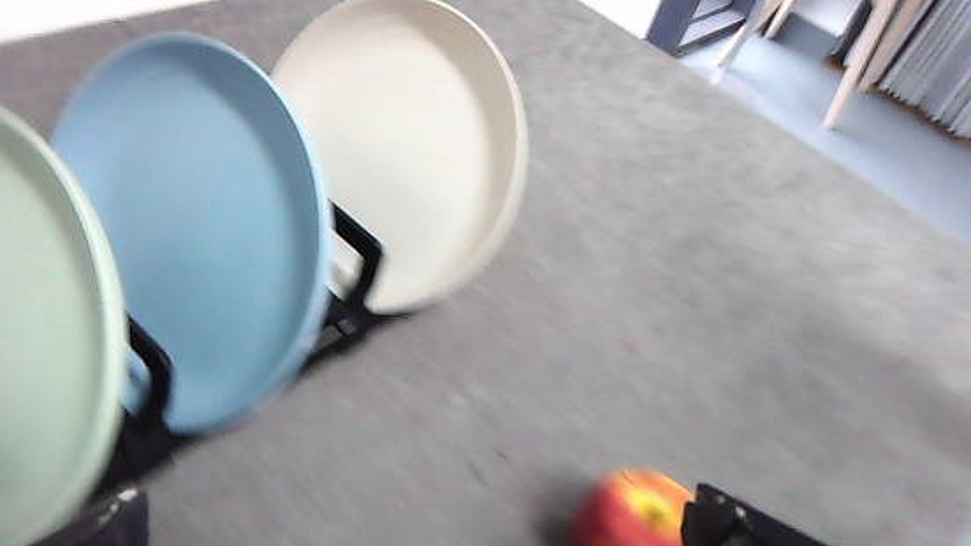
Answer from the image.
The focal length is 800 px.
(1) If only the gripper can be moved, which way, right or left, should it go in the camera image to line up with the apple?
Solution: right
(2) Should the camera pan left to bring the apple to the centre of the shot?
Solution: no
